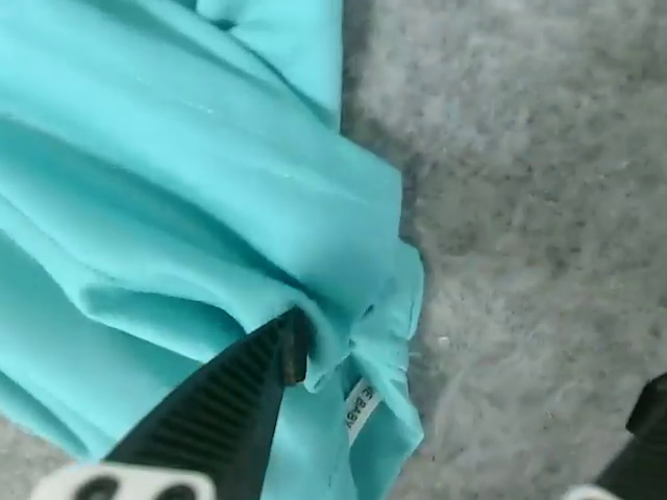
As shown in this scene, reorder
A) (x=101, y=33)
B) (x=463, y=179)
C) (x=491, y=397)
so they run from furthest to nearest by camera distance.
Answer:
(x=491, y=397), (x=463, y=179), (x=101, y=33)

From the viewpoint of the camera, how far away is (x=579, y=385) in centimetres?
16.5

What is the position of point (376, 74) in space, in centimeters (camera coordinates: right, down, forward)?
(0.9, -4.7, 12.5)

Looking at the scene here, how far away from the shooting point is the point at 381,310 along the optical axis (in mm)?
138

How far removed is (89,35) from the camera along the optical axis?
11.3 centimetres

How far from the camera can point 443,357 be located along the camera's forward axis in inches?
6.30

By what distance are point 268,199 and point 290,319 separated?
0.105ft

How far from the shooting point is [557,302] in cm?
15.2

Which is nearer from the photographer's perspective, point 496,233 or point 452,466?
point 496,233

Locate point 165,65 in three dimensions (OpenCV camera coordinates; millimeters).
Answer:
(-44, -45, 115)

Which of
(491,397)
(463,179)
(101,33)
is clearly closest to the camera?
(101,33)

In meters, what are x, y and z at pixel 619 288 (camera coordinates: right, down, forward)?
(0.088, 0.012, 0.150)

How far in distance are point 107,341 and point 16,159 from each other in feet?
0.180

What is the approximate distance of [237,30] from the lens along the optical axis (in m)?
0.115

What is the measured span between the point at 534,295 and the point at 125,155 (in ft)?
0.419

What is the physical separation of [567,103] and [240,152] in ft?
0.292

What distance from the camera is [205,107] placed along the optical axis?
0.387ft

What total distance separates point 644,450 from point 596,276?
0.079 metres

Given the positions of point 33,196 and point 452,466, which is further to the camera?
point 452,466

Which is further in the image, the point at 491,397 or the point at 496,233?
the point at 491,397

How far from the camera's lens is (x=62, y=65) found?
11.6 centimetres

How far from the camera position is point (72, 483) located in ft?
0.225

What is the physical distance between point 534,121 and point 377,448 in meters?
0.113
